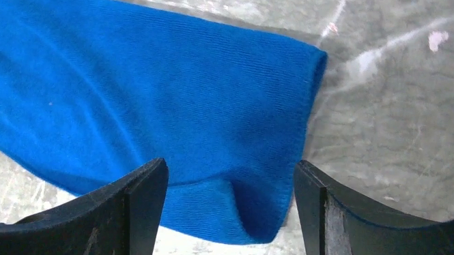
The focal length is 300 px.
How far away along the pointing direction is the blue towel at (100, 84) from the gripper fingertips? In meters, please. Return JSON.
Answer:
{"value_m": 0.079}
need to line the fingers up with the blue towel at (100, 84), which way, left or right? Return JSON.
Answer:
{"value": "left"}
